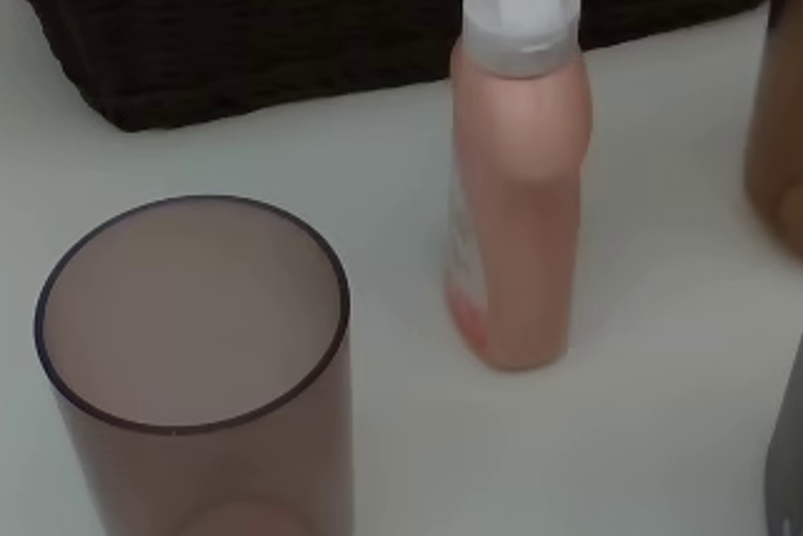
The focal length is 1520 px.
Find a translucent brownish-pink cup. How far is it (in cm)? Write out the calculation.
Pixel: (193, 316)
Endpoints: (62, 412), (350, 407)
Size in the image = sqrt((350 - 62)**2 + (412 - 407)**2) = 288 px
Physical size ~ 6.8 cm
Depth = focal length * physical size / size in the image = 1520 * 6.8 / 288 = 35.9 cm
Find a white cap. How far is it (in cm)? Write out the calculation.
Pixel: (524, 6)
Endpoints: (464, 5), (579, 5)
Size in the image = 579 - 464 = 115 px
Physical size ~ 2.7 cm
Depth = focal length * physical size / size in the image = 1520 * 2.7 / 115 = 35.7 cm
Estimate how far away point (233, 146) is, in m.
0.518
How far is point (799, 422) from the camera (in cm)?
37.8
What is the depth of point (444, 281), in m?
0.455
